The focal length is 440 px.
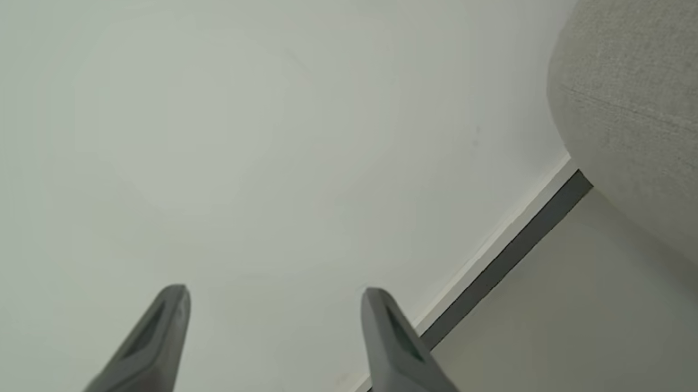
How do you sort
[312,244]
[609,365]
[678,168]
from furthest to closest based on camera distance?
[312,244]
[609,365]
[678,168]

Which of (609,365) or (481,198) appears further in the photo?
(481,198)

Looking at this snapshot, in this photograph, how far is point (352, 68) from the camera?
1.995 feet

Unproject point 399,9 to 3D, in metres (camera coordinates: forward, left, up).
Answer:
(0.591, -0.057, 0.225)

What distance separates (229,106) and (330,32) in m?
0.158

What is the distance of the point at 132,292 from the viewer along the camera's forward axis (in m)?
0.682

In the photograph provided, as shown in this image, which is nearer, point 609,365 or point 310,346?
point 609,365

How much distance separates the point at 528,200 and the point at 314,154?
1.106 feet

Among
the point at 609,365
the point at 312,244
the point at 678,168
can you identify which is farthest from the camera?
the point at 312,244

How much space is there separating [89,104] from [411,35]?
0.430m

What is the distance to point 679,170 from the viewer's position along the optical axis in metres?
0.275

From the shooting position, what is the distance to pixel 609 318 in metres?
0.588

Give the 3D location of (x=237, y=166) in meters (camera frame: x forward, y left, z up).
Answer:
(0.630, 0.162, 0.044)

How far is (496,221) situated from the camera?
73.3 centimetres

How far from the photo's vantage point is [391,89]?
0.626m

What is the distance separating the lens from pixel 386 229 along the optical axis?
0.709m

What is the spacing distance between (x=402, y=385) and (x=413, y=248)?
662 millimetres

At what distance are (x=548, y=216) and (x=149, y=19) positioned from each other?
0.637 metres

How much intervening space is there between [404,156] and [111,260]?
1.601ft

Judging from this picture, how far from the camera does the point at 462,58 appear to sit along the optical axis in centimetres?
62.7

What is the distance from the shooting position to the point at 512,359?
673 millimetres

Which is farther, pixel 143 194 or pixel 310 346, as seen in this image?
pixel 310 346

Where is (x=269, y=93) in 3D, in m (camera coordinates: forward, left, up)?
(0.602, 0.109, 0.136)
